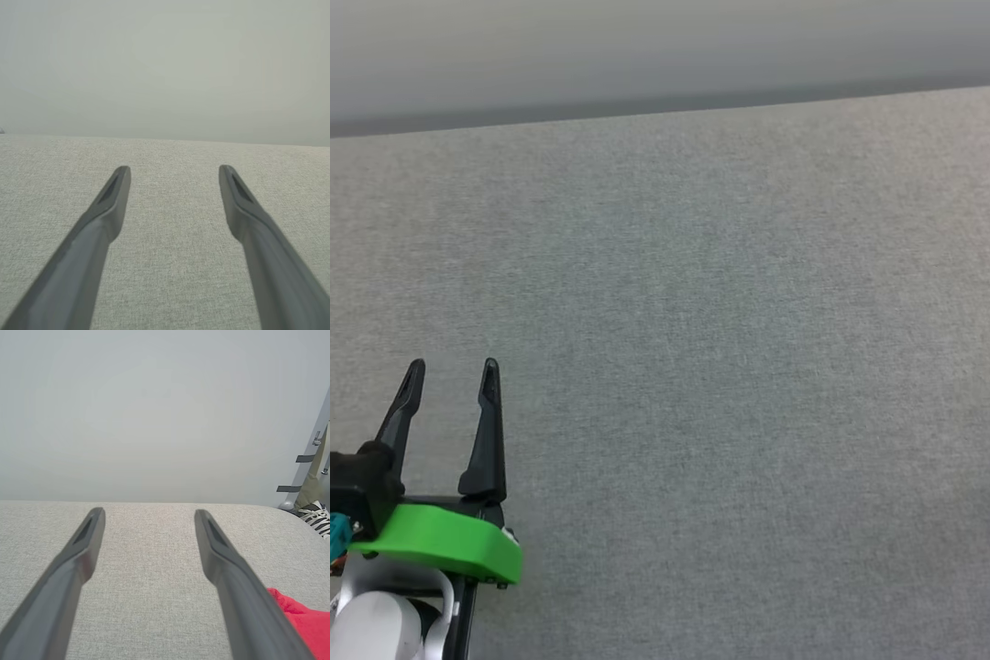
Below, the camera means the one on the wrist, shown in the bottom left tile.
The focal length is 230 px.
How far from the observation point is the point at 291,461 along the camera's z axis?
2.050 ft

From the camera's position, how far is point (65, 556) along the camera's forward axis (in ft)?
0.245

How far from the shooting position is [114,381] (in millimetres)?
504

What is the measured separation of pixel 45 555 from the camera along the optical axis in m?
0.296

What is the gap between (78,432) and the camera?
565mm

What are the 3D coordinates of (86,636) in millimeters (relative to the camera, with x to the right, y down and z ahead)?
(-78, 142, 216)

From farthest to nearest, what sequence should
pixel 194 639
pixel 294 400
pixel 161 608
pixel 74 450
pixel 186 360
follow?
pixel 74 450 → pixel 294 400 → pixel 186 360 → pixel 161 608 → pixel 194 639

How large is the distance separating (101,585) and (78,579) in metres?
0.214

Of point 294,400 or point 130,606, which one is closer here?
point 130,606

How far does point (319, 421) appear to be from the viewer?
0.565 meters

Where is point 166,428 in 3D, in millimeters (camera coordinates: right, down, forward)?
(4, -167, 567)

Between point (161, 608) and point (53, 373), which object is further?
point (53, 373)

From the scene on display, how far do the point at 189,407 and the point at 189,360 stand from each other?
0.098 m

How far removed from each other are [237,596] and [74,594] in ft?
0.167

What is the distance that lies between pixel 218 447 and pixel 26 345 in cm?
50.8

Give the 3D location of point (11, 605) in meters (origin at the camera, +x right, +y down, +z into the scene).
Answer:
(-0.172, 0.124, 0.233)

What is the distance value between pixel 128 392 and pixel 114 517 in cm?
30.7

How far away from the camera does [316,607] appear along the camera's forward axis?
277 millimetres

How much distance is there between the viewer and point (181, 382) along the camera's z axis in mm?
511

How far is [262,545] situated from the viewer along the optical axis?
35.9 cm

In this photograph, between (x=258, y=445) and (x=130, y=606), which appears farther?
(x=258, y=445)

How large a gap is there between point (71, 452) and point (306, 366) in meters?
0.589

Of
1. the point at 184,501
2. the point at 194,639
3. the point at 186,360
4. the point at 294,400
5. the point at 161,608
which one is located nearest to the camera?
the point at 194,639
